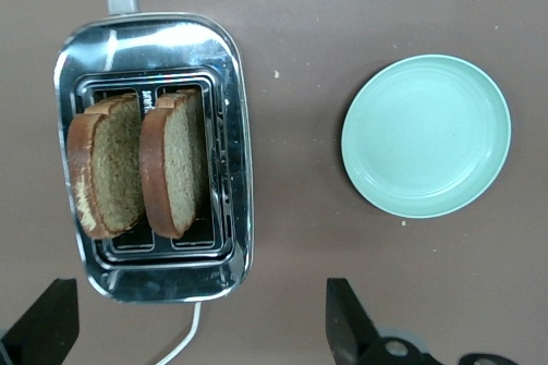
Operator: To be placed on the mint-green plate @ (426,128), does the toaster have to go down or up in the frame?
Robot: down
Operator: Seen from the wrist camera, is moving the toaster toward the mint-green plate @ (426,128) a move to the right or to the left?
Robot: right
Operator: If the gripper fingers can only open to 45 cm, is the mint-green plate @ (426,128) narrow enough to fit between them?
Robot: yes
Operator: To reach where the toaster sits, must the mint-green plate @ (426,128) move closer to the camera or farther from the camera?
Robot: closer
